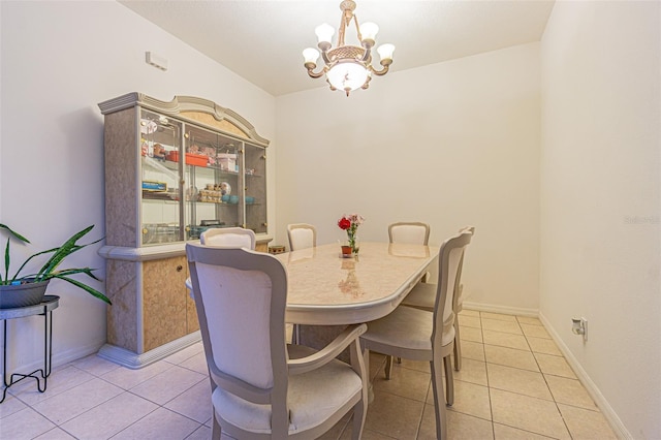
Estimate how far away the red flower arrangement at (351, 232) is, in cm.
213.9
